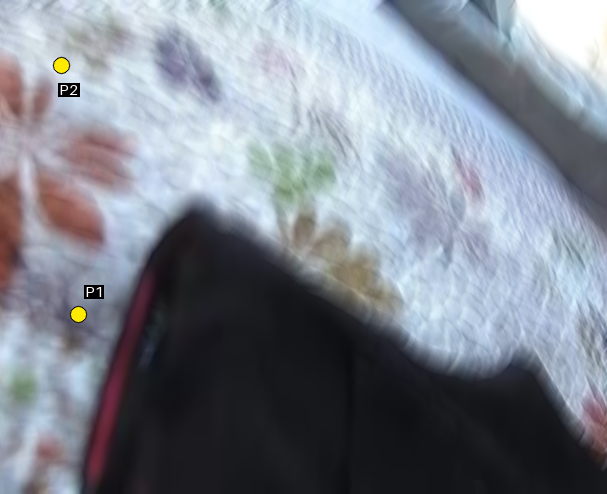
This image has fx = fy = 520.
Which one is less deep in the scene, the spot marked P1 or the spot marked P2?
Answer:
the spot marked P1
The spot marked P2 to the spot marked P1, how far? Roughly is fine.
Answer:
approximately 19 cm
